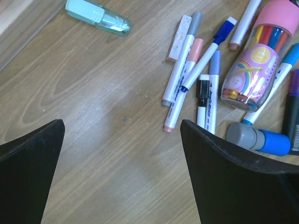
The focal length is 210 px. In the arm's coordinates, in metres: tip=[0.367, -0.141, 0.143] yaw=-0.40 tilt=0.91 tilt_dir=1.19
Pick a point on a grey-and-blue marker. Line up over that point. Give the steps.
Grey-and-blue marker: at (258, 138)
Spot straight below the gripper: (129, 115)
Offset right in the image: about 0.151 m
Offset up in the image: about -0.028 m
Image right, in the arm's axes = (cos(yaw), sin(yaw)) = (cos(-0.40), sin(-0.40)) = (0.921, -0.389)
Image up, in the arm's axes = (-sin(yaw), cos(yaw)) = (0.389, 0.921)
Move = offset right * image right + offset up * image up = 0.151 * (0.921, -0.389) + (-0.028) * (0.389, 0.921) = (0.128, -0.085) m
Target = tip + move = (0.367, -0.141) + (0.128, -0.085) = (0.495, -0.226) m
Length of the move = sqrt(0.128^2 + (-0.085)^2) = 0.154 m
Lined up to begin with (within 0.02 m)? 0.154 >= 0.02, so no
